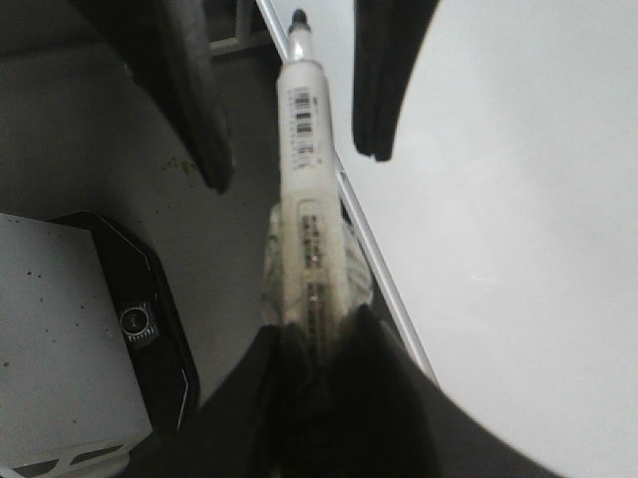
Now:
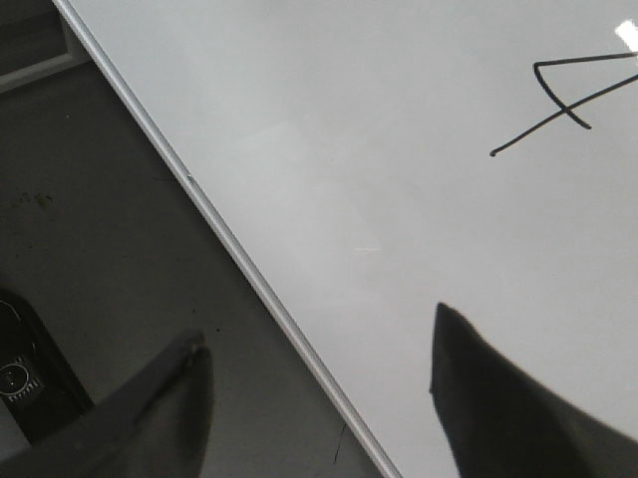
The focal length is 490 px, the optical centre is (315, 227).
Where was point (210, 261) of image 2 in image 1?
hidden
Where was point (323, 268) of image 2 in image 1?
[462, 292]
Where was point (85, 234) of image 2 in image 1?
[216, 205]
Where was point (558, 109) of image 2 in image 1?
out of view
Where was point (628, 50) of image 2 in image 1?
out of view
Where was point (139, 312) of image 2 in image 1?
[248, 287]
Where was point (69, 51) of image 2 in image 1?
[236, 35]
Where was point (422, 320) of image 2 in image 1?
[564, 372]
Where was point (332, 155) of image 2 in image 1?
[500, 180]
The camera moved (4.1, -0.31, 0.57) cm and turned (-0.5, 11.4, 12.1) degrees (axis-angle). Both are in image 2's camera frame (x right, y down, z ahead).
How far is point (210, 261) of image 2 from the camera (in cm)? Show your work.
In image 1: hidden, so can't triangulate
Depth ≈ 114.9 cm
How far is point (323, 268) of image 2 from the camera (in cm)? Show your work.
In image 1: (462, 292)
Lens distortion: small
With the camera's turn undone = (462, 292) rotated by (0.5, -11.4, -12.1) degrees = (370, 264)
Shift in x = 370 − 323 = 47 px
Pixels from centre = 370 − 315 = 55 px
Depth = (focal length × move right − pixels from centre × move ahead) / shift = (490 × 4.1 − 55 × 0.57) / 47 = (2009 − 31.35) / 47 = 1977.65 / 47 = 42.1 cm
